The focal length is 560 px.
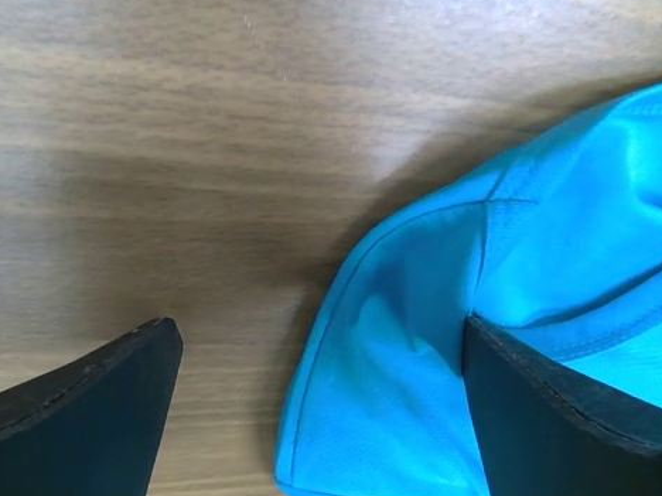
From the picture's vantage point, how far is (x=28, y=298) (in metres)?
0.14

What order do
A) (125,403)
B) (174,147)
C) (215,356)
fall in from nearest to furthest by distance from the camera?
(125,403) → (174,147) → (215,356)

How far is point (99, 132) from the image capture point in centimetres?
13.0

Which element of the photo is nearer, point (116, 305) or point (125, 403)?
point (125, 403)

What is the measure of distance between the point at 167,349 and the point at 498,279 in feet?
0.31

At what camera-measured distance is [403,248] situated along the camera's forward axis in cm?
15.4

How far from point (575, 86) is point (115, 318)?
141mm

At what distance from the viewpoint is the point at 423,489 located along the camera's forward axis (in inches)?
6.97

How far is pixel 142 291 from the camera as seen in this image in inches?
5.89

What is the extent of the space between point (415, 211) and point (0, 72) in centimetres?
10.3

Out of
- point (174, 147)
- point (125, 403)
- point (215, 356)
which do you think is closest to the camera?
point (125, 403)

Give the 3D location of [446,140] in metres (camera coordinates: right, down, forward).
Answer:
(0.031, -0.029, 0.150)

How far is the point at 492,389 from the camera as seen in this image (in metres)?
0.12

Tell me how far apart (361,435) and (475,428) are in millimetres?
43

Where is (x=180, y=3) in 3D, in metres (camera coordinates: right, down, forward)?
(-0.033, -0.053, 0.123)

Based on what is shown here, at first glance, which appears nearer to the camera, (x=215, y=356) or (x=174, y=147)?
(x=174, y=147)

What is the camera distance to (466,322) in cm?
14.9

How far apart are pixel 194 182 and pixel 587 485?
0.11m

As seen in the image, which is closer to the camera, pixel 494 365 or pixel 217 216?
pixel 494 365

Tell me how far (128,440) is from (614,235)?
0.478ft

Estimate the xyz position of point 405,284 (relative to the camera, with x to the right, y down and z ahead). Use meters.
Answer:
(0.021, 0.010, 0.155)

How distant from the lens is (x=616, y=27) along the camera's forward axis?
14.7cm

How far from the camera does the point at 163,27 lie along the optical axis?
12.4cm
